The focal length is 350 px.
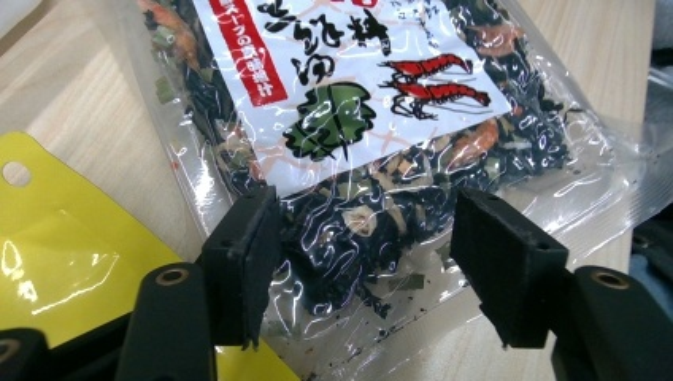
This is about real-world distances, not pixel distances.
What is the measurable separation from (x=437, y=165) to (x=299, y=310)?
0.068 meters

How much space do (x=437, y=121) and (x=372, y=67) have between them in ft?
0.106

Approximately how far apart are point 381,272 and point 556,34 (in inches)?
6.12

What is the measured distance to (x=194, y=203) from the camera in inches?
4.57

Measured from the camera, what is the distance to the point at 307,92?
12.6 centimetres

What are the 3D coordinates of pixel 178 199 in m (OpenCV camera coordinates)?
(-0.056, 0.003, 0.123)

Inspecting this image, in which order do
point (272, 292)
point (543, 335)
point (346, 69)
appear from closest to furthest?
point (543, 335)
point (272, 292)
point (346, 69)

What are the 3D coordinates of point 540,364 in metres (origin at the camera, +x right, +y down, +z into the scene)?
(0.070, 0.060, 0.117)

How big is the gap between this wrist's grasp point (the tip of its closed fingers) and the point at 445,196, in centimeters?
3.1

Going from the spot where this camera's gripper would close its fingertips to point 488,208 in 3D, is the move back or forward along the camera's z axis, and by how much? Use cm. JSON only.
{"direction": "back", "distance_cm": 3.0}

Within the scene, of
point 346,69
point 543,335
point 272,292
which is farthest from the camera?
point 346,69

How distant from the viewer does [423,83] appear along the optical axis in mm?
134

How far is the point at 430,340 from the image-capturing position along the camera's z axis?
117mm

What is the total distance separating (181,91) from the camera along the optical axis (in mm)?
123

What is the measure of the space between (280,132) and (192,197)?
0.121 ft

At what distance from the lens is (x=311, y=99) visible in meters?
0.125

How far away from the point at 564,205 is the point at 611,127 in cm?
5.1

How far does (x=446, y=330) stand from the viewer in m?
0.119

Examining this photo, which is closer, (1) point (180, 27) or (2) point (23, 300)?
(2) point (23, 300)

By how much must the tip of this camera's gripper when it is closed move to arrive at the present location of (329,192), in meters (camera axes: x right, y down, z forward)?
(-0.012, -0.007, 0.002)

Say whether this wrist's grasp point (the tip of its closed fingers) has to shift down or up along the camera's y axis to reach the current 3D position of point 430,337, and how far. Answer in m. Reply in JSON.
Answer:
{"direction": "down", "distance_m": 0.043}

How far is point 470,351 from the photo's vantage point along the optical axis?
11.7 cm

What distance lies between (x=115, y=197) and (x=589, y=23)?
0.774 ft

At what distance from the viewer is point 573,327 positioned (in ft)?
0.204

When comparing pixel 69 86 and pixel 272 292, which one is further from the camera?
pixel 69 86

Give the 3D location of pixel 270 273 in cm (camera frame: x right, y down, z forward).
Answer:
(-1.6, 2.0, 8.3)

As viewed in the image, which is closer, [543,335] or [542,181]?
[543,335]
